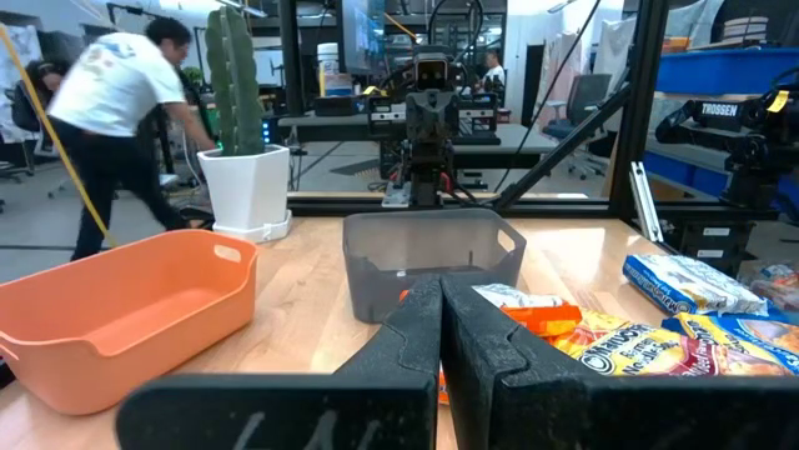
The separation between the fingertips and the red-and-yellow Maruchan packet located at column 622, row 348 measures twenty-two centimetres.
